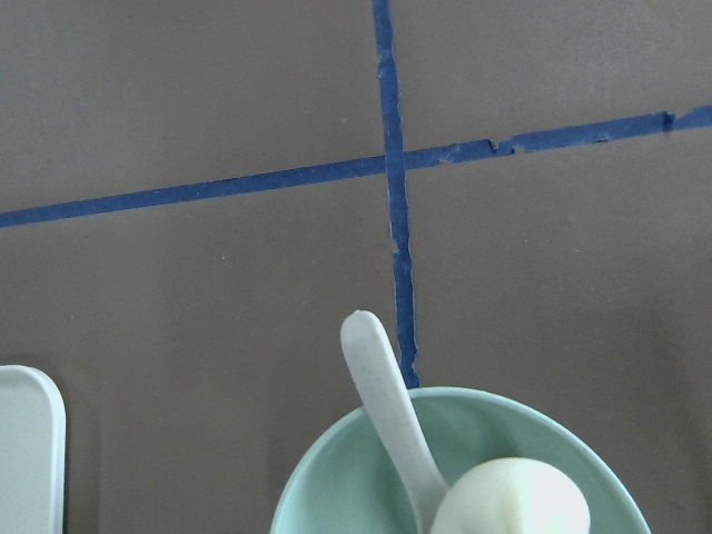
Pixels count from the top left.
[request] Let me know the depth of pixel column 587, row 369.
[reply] ~0.229 m
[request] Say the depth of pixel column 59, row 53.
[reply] ~0.339 m
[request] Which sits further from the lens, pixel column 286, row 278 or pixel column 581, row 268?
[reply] pixel column 286, row 278
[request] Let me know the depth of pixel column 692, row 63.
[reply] ~0.238 m
